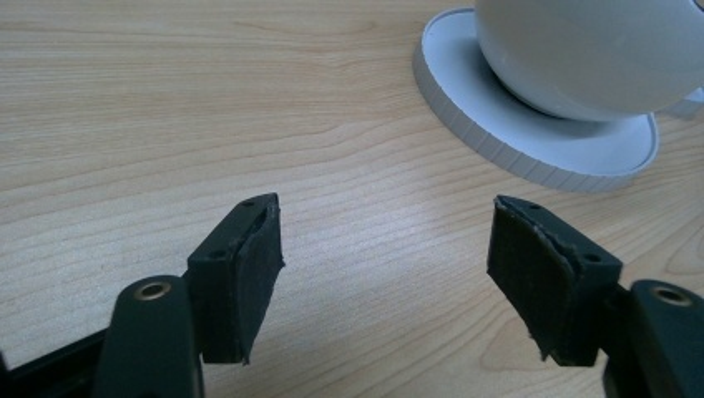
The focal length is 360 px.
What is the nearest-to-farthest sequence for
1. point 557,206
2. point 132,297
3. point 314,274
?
point 132,297
point 314,274
point 557,206

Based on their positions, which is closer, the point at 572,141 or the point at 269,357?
the point at 269,357

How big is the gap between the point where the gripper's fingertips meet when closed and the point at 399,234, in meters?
0.053

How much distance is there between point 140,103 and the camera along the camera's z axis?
17.0cm

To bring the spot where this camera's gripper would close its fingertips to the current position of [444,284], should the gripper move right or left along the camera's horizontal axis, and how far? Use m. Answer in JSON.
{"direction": "right", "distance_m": 0.030}

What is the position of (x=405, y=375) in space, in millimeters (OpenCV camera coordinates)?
(20, 64, 131)

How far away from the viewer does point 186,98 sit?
0.179 meters

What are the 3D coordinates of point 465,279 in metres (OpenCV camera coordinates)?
(0.050, 0.035, 0.159)

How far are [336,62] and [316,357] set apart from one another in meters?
0.170

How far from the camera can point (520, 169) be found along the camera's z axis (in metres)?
0.200

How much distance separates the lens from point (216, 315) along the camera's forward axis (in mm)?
70

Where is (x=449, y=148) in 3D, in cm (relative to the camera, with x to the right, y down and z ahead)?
(5.5, -2.9, 20.3)

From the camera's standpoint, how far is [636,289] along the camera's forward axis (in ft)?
0.211

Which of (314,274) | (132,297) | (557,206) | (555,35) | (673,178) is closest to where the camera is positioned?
(132,297)

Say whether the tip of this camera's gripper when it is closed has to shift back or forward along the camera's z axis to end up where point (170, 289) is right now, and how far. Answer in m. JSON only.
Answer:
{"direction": "back", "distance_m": 0.047}

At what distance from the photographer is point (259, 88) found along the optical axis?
7.64 inches

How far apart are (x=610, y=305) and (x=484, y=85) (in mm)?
182

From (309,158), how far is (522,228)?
112mm

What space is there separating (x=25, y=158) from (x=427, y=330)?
17.3 centimetres

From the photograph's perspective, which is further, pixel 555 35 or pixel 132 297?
pixel 555 35

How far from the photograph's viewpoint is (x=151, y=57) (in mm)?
188

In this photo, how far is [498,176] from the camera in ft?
0.657

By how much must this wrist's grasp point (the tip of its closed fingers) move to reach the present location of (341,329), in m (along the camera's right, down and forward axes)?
(-0.014, 0.041, 0.021)

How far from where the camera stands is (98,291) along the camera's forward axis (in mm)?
123

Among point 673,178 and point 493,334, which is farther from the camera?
point 673,178

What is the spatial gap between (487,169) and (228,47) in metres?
0.163
